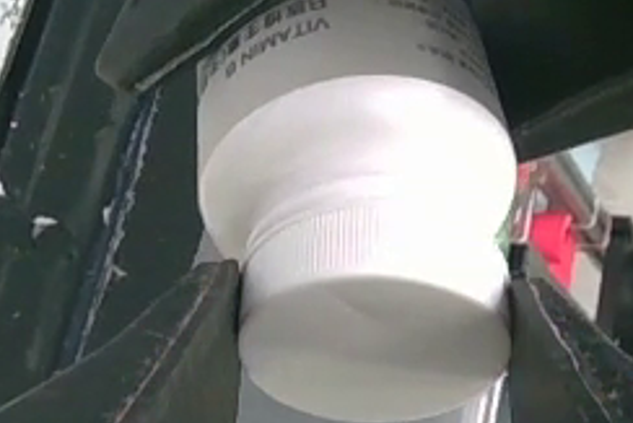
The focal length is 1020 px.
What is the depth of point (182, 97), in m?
0.426
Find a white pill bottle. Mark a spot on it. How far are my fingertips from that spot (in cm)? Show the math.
Where the fingertips would meet: at (375, 291), depth ≈ 14.9 cm
White pill bottle: at (356, 151), depth ≈ 14.2 cm
Forward = object depth − fingertip depth = 14.2 − 14.9 = -0.7 cm
Right of the fingertips ≈ -0.3 cm
Down from the fingertips ≈ -2.0 cm
Total distance = √(forward² + right² + down²) = √((-0.7)² + (-0.3)² + (-2.0)²) = 2.1 cm
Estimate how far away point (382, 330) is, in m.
0.136
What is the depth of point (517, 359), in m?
0.134
